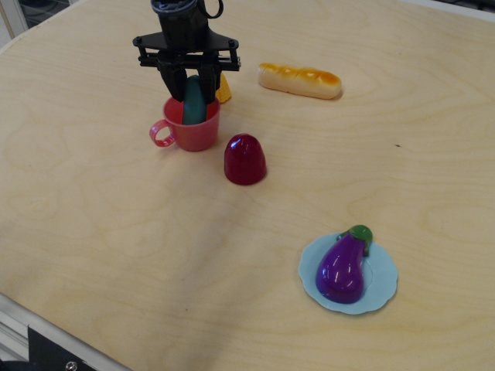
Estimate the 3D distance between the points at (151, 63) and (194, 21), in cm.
7.2
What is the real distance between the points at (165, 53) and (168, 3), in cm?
6.3
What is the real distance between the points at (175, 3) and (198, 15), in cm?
3.6
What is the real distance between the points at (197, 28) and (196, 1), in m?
0.031
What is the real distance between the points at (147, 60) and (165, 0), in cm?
8.2
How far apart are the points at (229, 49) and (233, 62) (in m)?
0.018
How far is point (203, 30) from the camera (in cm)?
44.4
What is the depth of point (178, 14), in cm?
39.4
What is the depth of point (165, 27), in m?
0.417
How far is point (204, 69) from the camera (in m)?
0.444
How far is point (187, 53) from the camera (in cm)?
43.5
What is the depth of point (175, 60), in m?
0.456
